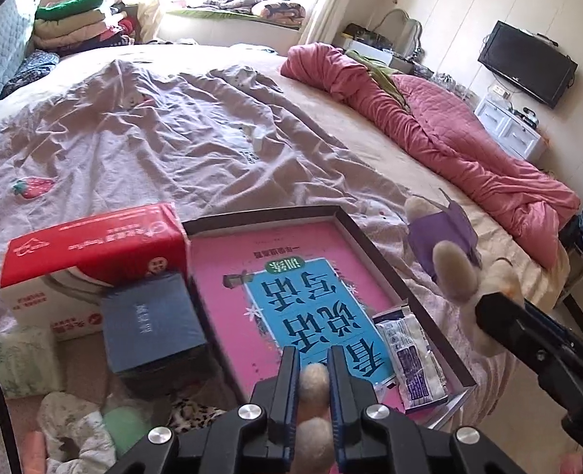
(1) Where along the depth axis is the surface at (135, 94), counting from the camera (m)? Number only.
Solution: 0.559
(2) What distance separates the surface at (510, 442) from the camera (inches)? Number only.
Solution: 25.5
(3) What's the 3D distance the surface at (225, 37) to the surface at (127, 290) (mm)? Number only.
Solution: 2983
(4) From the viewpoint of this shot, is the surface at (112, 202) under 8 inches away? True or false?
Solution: false
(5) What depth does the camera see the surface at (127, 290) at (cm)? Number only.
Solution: 20.4
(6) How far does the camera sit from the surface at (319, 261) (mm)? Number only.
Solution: 362
